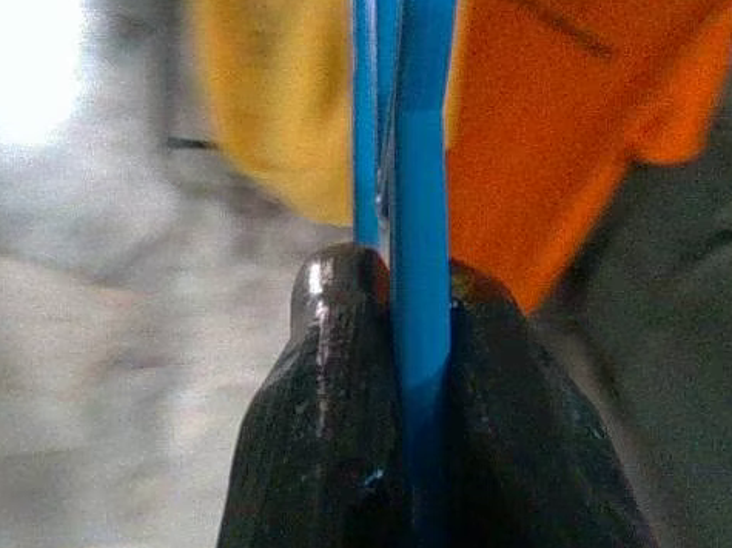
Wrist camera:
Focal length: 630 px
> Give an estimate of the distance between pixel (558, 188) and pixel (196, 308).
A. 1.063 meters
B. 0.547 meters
B. 0.547 meters
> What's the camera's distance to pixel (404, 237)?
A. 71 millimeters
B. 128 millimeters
A. 71 millimeters
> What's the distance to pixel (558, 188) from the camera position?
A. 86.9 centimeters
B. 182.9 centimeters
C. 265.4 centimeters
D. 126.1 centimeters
A. 86.9 centimeters
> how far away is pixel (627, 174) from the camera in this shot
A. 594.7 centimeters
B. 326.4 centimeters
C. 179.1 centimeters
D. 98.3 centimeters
D. 98.3 centimeters
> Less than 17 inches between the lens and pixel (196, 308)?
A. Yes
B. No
B. No
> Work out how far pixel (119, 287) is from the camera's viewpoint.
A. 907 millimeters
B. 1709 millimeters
A. 907 millimeters
